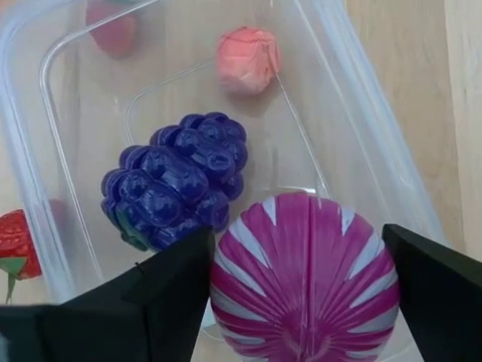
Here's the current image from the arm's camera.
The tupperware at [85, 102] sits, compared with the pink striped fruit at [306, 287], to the left in the photo.
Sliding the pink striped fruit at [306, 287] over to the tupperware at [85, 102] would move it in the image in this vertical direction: up.
